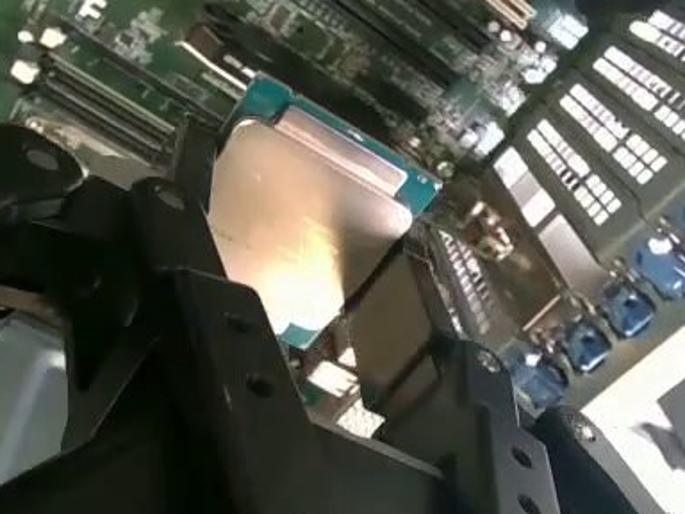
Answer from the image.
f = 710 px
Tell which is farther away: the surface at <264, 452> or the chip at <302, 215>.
the chip at <302, 215>
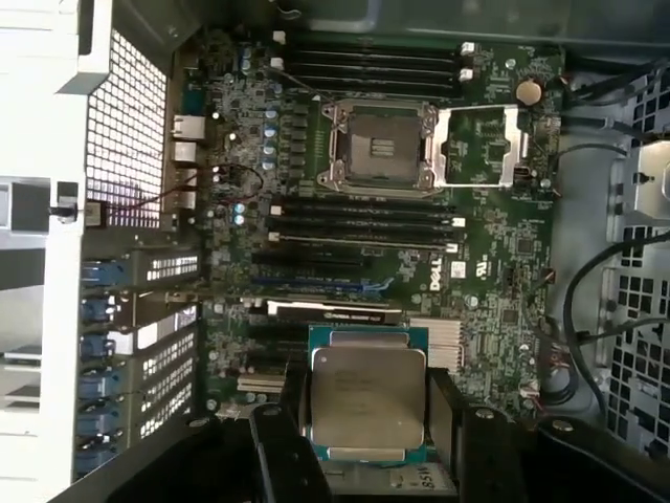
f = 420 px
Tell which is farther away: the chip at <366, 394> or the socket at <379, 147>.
the socket
